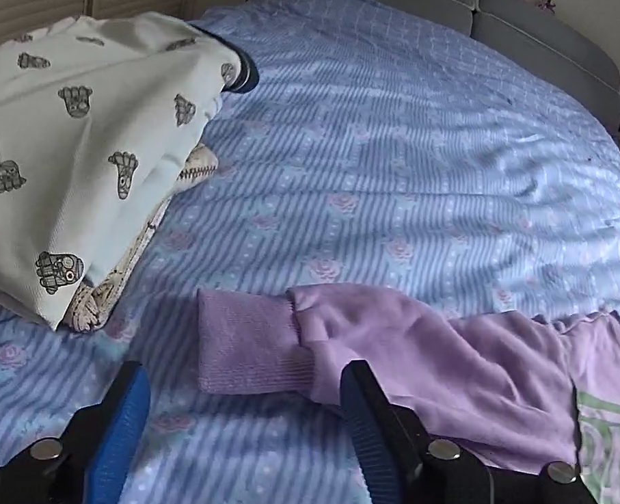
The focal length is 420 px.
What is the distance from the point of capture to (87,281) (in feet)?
0.550

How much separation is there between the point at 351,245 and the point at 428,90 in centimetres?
57.6

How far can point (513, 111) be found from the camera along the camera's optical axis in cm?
87.9

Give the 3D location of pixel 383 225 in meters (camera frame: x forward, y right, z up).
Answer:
(0.341, 0.061, 0.022)

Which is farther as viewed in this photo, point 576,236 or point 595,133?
point 595,133

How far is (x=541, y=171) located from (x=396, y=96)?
26.1cm

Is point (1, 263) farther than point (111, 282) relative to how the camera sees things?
No

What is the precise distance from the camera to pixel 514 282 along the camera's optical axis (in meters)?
0.342

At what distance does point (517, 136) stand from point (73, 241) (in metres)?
0.774

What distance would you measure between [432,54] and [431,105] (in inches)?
25.86

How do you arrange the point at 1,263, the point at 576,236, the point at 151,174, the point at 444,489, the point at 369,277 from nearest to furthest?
the point at 444,489 < the point at 1,263 < the point at 151,174 < the point at 369,277 < the point at 576,236

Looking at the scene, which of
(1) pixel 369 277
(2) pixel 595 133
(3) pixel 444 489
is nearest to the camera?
(3) pixel 444 489

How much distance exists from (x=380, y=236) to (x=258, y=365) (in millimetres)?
163

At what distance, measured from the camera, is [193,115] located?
21.8 cm

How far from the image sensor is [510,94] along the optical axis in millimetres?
1153

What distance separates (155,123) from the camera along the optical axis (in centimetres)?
18.9

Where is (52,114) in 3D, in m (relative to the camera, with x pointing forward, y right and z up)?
(0.177, -0.128, 0.072)

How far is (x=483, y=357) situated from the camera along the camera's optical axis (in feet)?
0.863

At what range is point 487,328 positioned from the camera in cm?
27.8

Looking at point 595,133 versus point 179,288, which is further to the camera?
point 595,133

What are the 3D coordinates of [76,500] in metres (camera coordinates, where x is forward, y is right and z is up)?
(0.057, -0.040, -0.045)

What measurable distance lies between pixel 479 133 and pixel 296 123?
0.350 meters

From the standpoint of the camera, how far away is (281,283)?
10.40 inches
